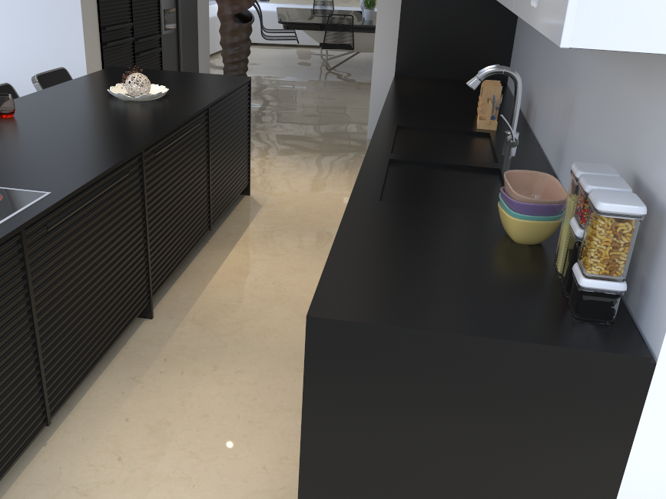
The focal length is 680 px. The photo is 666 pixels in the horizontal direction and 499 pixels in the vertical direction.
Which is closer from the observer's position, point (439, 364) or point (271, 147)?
point (439, 364)

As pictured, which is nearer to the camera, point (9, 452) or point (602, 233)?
point (602, 233)

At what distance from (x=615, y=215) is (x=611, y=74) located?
842 millimetres

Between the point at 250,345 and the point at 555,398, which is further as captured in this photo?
the point at 250,345

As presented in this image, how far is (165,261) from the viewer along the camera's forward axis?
3.40 m

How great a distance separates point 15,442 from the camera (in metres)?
2.18

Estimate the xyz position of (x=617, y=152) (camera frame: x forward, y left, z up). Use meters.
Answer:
(2.07, -0.86, 0.29)

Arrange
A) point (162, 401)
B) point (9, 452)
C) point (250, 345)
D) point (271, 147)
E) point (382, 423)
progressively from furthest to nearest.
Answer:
point (271, 147) > point (250, 345) > point (162, 401) > point (9, 452) > point (382, 423)

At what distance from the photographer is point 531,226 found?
2.09 meters

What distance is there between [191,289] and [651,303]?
246 cm

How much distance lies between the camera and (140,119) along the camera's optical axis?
339 cm

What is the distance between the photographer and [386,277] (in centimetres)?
188

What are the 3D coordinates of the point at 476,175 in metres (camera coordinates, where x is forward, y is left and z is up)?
(2.88, -0.60, 0.31)

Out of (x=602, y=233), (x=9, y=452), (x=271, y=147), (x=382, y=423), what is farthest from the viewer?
(x=271, y=147)

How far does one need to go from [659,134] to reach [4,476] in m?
2.26

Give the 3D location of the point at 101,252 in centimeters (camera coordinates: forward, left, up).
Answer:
(265, 91, -1)

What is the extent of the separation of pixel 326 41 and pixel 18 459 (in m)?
8.51

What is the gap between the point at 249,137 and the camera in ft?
15.8

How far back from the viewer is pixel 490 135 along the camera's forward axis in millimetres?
3482

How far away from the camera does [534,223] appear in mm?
2079

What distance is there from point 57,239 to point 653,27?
6.18ft

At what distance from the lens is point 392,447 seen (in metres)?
1.77

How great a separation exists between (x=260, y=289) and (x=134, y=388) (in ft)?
3.39
